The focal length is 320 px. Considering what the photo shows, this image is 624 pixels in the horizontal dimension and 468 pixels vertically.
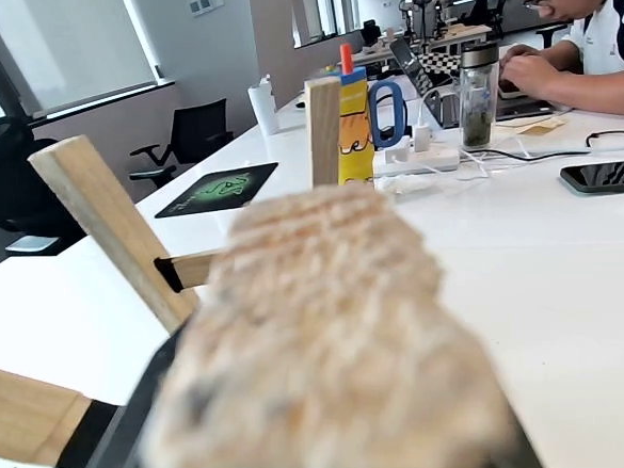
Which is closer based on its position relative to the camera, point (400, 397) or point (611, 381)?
point (400, 397)

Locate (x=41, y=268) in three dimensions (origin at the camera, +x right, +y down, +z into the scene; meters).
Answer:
(-0.547, 0.069, 0.648)

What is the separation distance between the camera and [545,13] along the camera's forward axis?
2.467 feet

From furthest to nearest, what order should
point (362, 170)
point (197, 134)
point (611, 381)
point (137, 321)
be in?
point (197, 134)
point (362, 170)
point (137, 321)
point (611, 381)

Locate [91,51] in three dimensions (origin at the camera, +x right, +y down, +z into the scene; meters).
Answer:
(-1.271, -1.046, 1.912)

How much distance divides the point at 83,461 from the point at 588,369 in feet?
1.052

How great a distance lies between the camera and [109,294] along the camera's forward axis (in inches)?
19.53

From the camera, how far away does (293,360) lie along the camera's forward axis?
53 millimetres

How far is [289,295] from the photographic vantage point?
6.2cm

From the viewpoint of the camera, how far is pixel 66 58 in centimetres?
179.5

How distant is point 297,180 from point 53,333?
520 mm

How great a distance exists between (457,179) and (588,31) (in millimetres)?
588

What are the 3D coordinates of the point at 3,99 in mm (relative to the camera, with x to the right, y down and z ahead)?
(-1418, -617, 1498)

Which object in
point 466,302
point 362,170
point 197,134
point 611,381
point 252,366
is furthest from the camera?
point 197,134

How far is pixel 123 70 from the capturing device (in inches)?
82.62

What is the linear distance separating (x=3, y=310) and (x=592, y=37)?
1.311 metres

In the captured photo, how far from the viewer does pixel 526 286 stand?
1.079 feet

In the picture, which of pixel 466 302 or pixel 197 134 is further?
pixel 197 134

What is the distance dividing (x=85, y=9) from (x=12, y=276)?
1.957m

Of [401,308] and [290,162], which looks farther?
[290,162]

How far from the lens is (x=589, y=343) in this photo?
10.27 inches

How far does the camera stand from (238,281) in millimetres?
67

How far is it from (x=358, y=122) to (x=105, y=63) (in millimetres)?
2170
